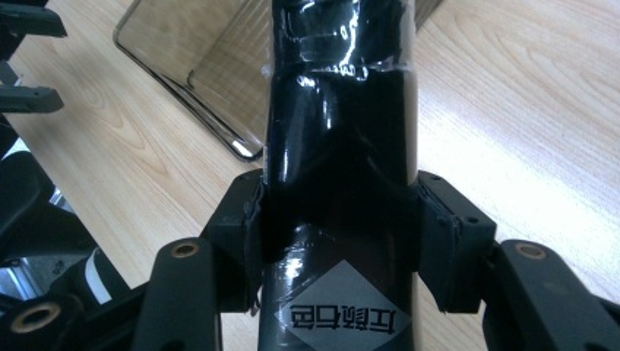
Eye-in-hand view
**Compared with pixel 587,113, is pixel 354,234 closer to the camera?
[a] No [b] Yes**
b

**Between pixel 512,318 and pixel 440,56, which is nearer the lens?
[a] pixel 512,318 [b] pixel 440,56**
a

**How far from the camera would you say pixel 182,87 is?
[a] 6.6 inches [b] 3.9 inches [c] 19.4 inches [d] 11.4 inches**
d

